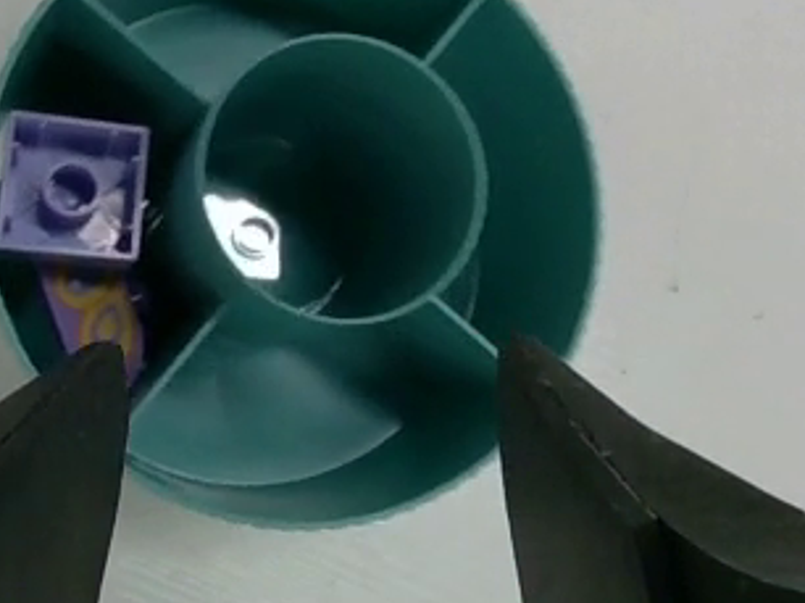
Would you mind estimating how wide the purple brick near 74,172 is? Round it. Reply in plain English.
Best guess: 3 cm.

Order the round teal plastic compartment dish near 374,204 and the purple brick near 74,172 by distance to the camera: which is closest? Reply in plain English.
The purple brick is nearer the lens.

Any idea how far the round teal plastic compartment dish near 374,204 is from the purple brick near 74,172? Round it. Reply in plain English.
I'd say 8 cm.

